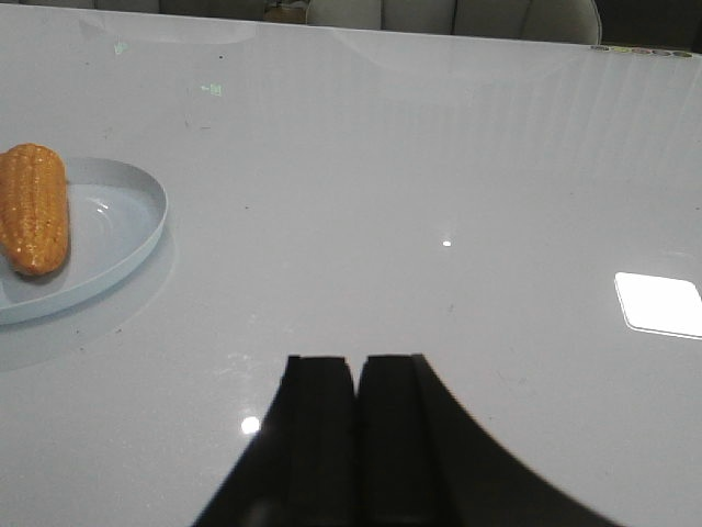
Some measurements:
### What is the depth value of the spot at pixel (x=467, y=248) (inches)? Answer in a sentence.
The camera is separated from the spot at pixel (x=467, y=248) by 15.6 in.

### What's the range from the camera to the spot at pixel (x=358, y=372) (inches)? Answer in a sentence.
Along the camera's viewing axis, the spot at pixel (x=358, y=372) is 11.9 in out.

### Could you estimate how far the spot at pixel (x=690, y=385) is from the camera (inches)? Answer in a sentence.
In this image, the depth of the spot at pixel (x=690, y=385) is roughly 11.9 in.

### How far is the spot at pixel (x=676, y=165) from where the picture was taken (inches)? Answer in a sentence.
Looking through the camera, the spot at pixel (x=676, y=165) is about 20.1 in away.

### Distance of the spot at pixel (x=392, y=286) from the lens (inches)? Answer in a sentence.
The camera is separated from the spot at pixel (x=392, y=286) by 14.2 in.

